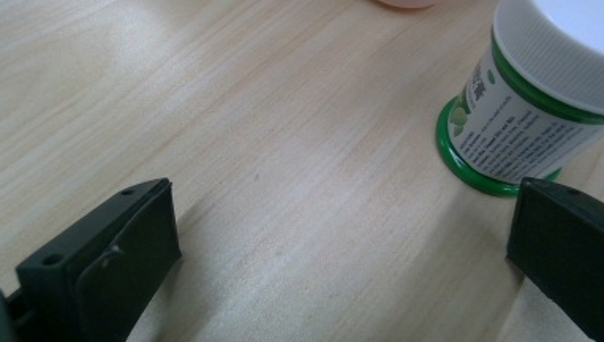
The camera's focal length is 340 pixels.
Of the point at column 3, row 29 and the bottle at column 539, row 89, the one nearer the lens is the bottle at column 539, row 89.
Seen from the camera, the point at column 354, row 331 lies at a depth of 8.7 centimeters.
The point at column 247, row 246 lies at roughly 9.7 centimeters from the camera.
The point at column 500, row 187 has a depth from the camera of 10.1 centimeters.
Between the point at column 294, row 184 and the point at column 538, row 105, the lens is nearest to the point at column 538, row 105.
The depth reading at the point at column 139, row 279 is 7.0 centimeters.
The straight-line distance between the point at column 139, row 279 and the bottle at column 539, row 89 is 9.1 centimeters.
